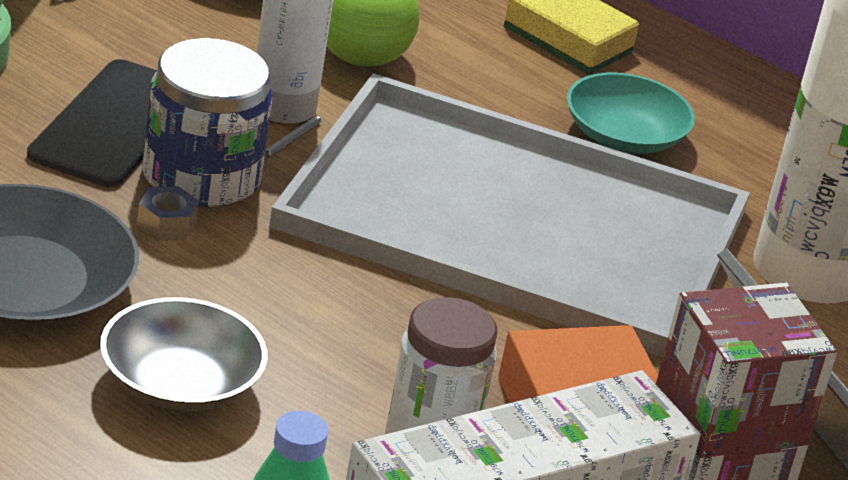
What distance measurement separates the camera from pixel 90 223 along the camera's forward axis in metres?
1.804

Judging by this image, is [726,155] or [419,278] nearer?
[419,278]

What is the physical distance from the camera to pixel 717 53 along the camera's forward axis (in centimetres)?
217.2

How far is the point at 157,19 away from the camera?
6.817ft

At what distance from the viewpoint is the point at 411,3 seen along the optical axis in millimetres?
2037

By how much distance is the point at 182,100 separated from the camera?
5.973 ft

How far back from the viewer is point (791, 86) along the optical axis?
214.6 cm

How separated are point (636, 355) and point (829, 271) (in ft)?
0.711

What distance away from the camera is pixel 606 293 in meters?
1.855

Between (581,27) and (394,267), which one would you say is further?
(581,27)

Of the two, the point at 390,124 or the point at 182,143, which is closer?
the point at 182,143

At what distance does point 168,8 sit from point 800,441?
2.579ft

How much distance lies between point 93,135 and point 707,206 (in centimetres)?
47.6

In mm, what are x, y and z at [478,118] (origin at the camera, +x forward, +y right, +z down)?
(2005, 43, -96)

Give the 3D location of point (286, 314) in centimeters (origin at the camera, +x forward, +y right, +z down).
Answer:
(178.1, -9.7, 5.2)

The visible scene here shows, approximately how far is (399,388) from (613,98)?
0.520 meters

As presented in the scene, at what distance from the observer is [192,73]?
1.835 m
